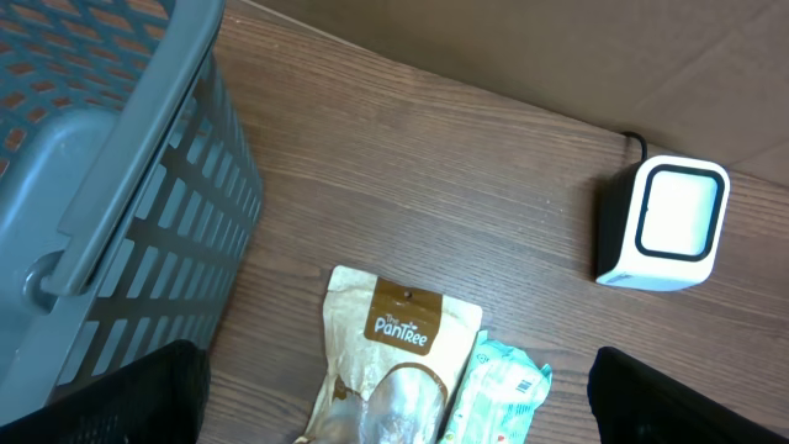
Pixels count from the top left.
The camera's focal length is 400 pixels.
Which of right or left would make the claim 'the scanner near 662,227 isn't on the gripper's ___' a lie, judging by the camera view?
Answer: right
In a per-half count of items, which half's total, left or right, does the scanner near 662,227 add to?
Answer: right
